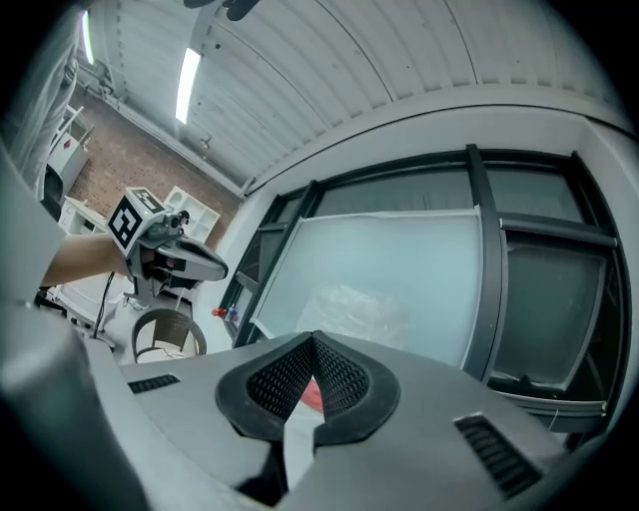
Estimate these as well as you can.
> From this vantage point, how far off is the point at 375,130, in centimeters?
Approx. 100.3cm.
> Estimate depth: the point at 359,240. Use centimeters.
Approx. 111.0cm.
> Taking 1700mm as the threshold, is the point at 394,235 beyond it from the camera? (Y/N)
N.
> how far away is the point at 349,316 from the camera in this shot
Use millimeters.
Approx. 272mm.
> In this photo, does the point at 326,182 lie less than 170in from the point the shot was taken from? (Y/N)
Y.
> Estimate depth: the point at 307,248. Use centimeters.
Approx. 146.0cm.
